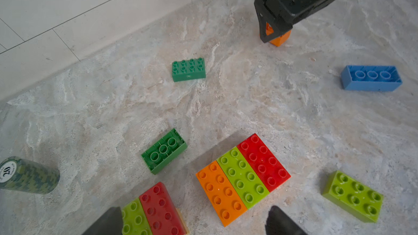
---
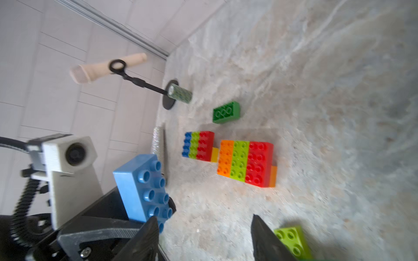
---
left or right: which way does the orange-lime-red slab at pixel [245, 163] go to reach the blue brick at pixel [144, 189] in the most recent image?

Left

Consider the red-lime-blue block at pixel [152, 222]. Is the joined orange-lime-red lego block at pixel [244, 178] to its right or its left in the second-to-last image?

Right

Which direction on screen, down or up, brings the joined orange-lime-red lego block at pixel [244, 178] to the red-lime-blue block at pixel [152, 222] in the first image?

Down

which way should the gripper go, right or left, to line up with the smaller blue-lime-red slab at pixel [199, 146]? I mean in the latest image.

Left

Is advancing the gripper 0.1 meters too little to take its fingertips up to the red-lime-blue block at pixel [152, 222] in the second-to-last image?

No

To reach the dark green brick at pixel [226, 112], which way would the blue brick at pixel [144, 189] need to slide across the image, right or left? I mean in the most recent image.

Right

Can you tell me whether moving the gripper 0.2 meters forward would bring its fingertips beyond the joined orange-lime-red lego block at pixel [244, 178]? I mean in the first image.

Yes

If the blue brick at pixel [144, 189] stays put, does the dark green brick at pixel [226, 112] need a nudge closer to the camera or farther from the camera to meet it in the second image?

Closer

